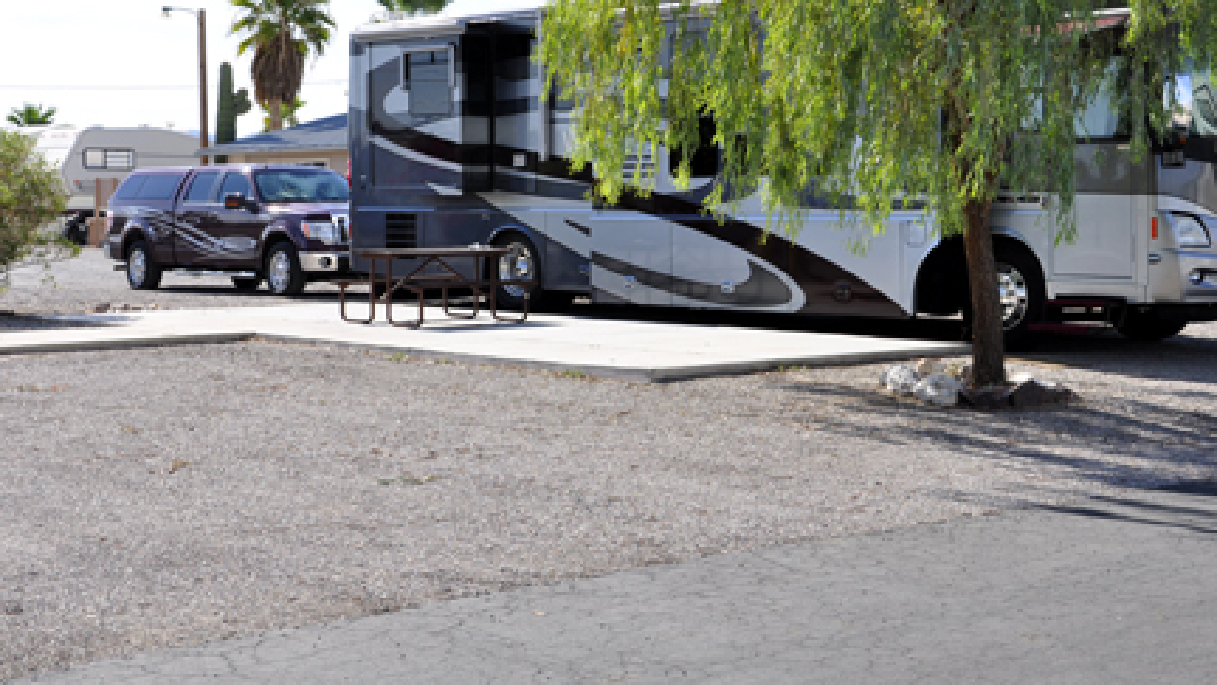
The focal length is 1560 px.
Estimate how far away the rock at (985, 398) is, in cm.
1082.8
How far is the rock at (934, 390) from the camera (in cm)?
1087.5
